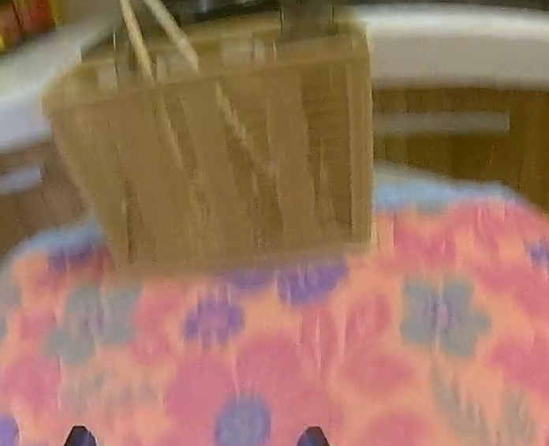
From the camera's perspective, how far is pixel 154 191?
0.948ft

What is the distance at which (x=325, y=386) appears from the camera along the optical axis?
0.803 feet

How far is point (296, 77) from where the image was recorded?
0.806 ft

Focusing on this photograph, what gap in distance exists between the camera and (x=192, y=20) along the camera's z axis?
0.531 meters

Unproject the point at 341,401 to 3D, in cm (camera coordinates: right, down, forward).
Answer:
(3.6, 9.0, 23.6)

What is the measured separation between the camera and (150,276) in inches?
13.06

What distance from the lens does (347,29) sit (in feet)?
0.929

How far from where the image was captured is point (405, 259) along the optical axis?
316 millimetres

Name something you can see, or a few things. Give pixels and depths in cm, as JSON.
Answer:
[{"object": "wooden utensil holder", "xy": [225, 159], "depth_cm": 27.5}, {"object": "flowered cloth", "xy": [477, 365], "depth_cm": 24.3}]

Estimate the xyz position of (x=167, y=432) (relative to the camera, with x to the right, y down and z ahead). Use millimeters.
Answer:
(-54, 108, 231)

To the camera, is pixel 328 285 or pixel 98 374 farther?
pixel 328 285

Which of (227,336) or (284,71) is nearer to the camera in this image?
(284,71)

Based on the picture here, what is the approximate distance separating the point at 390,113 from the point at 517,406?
29.2cm

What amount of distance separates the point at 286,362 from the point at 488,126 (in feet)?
1.059

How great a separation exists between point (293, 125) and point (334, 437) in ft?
0.538

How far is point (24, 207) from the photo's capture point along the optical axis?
1.697 ft

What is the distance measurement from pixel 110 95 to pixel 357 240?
7.03 inches

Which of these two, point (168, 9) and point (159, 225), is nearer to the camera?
point (159, 225)
